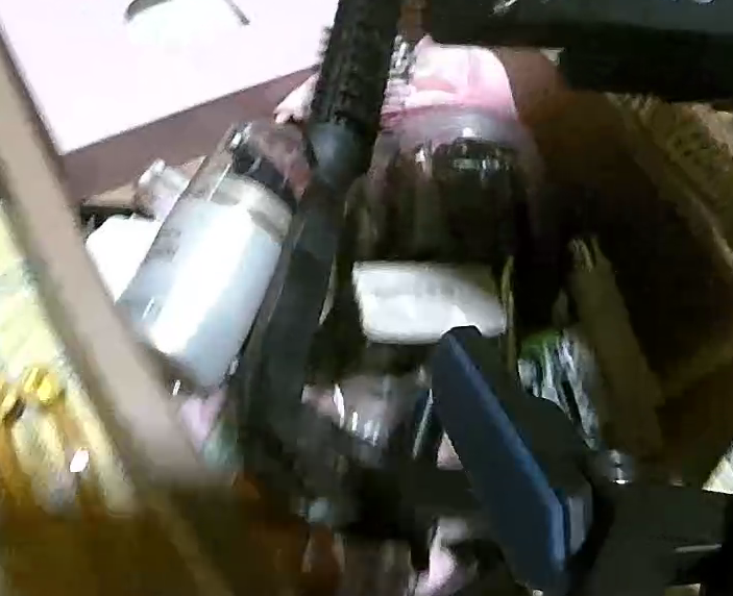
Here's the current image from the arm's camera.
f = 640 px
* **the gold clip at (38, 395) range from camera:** 21.6 centimeters
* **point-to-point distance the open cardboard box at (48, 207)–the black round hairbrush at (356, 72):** 13.5 centimeters
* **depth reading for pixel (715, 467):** 20.5 centimeters
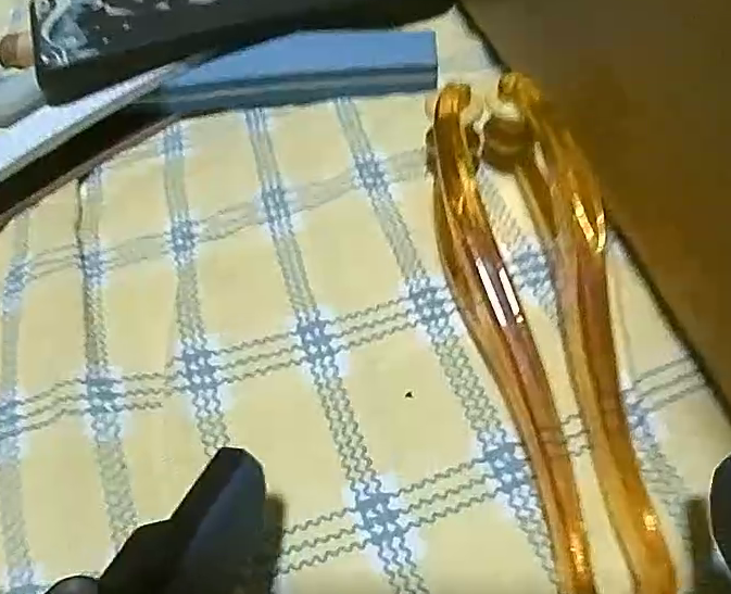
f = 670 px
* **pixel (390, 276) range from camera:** 17.0 centimeters
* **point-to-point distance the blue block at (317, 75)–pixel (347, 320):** 9.0 centimeters
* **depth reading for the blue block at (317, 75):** 20.9 centimeters
